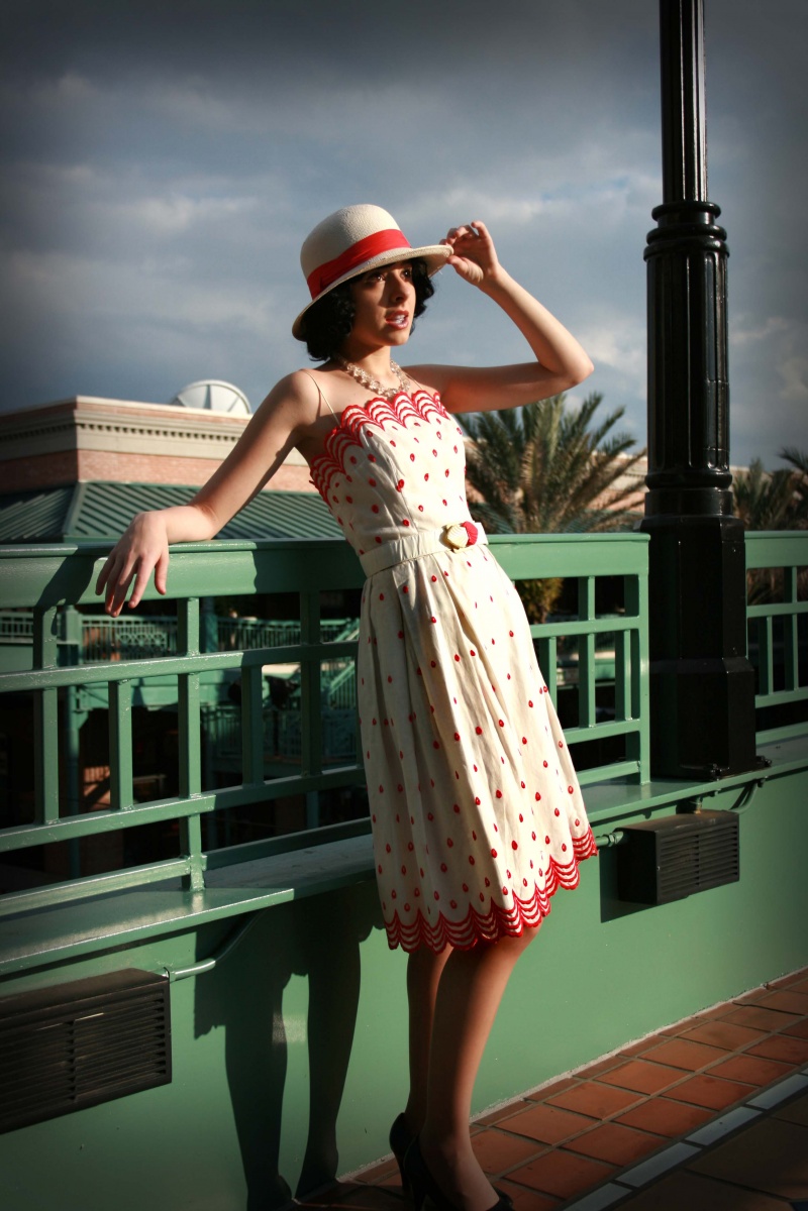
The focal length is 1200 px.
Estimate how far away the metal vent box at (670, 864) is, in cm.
330.3
